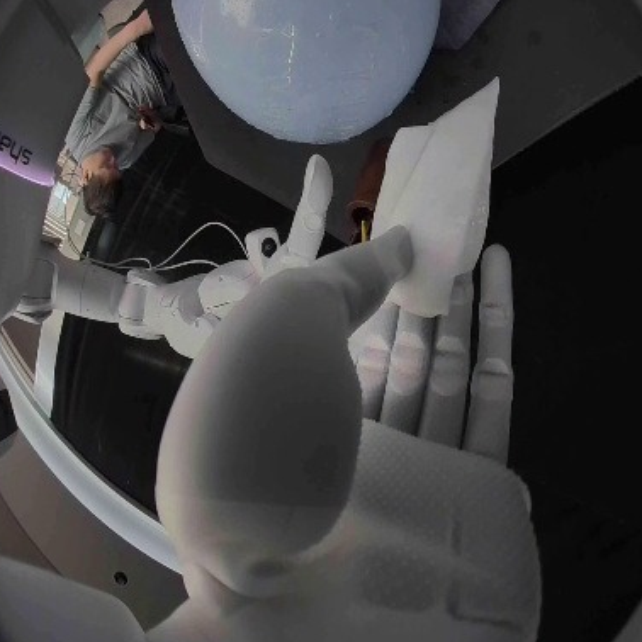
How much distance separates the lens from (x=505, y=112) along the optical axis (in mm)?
168

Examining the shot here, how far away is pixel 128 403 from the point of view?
995 mm

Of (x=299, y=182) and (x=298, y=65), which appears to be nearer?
(x=298, y=65)

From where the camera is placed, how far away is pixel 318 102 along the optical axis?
114mm

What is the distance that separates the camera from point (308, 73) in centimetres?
9.5

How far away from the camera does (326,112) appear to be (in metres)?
0.12

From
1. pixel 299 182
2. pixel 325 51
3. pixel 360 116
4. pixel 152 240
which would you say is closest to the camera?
pixel 325 51

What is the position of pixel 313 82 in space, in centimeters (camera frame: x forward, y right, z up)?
(10.1, -0.5, 10.5)

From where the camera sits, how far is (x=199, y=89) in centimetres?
34.0

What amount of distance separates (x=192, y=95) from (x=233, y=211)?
728 millimetres

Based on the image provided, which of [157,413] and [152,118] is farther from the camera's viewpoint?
[157,413]

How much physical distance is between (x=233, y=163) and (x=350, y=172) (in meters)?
0.37

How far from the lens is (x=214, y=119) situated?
1.368 feet

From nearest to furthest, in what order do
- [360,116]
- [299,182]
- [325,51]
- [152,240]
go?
[325,51] → [360,116] → [299,182] → [152,240]

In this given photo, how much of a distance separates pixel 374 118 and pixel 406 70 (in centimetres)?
3.7

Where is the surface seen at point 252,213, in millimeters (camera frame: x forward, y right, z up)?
(1090, -352, 436)

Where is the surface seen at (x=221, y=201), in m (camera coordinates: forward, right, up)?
(1.047, -0.508, 0.482)

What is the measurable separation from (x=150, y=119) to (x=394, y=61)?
42.44 inches

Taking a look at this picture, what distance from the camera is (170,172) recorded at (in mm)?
996

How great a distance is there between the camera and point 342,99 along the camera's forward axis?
0.370ft

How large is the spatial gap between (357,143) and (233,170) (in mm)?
435

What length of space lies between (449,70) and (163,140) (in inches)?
59.49

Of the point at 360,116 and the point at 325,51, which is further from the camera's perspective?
the point at 360,116
